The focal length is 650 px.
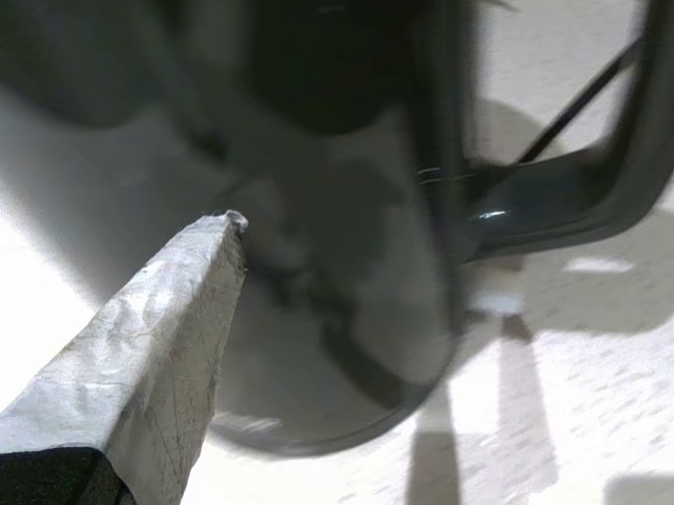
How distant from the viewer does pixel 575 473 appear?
26.3 cm

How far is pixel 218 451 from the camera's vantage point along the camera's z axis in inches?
10.99

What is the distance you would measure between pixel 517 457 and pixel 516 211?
0.435 feet

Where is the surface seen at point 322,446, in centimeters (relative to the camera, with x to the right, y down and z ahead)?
(-0.6, 8.3, 28.1)

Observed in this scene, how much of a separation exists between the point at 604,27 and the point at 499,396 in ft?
0.86

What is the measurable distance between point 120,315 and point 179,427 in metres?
0.02

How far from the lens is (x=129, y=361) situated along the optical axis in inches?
3.65

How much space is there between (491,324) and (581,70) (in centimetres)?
19.1

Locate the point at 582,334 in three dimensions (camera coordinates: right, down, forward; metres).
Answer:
(0.118, 0.039, 0.299)

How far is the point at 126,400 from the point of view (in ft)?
0.28

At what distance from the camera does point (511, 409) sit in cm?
28.3

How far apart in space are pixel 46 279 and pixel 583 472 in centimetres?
27.6

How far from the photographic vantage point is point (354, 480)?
0.897 ft

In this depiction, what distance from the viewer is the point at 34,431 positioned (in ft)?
0.27

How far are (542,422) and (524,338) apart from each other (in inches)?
1.64

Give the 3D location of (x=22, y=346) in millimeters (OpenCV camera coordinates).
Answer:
(-147, 45, 330)

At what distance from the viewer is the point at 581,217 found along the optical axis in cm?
17.5

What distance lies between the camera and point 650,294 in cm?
30.6

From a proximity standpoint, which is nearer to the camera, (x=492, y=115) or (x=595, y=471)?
(x=595, y=471)
